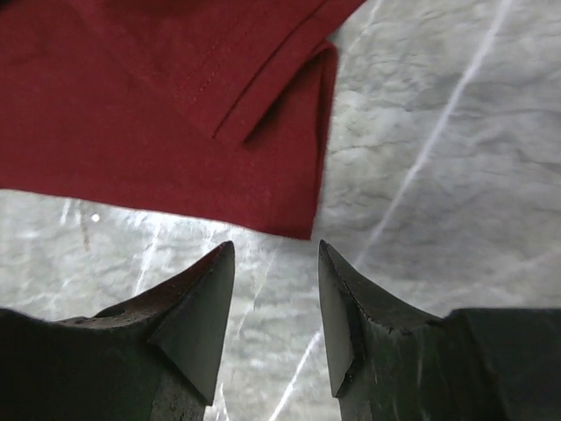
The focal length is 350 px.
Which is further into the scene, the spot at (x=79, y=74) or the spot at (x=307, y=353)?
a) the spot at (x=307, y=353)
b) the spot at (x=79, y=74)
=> a) the spot at (x=307, y=353)
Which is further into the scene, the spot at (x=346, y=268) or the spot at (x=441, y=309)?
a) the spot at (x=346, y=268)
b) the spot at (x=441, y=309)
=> b) the spot at (x=441, y=309)
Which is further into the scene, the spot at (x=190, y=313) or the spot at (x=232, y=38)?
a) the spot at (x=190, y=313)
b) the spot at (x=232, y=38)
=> b) the spot at (x=232, y=38)
